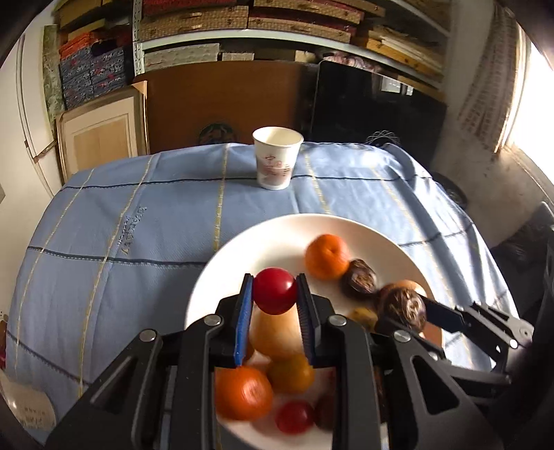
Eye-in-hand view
the red fruit at x=274, y=288 depth (from camera) ... 113 millimetres.
the blue checked cloth at x=122, y=244 camera distance ... 235 millimetres.
true width of the paper cup at x=272, y=153 ... 60 millimetres.
the paper cup at x=272, y=153 camera distance ... 285 millimetres.
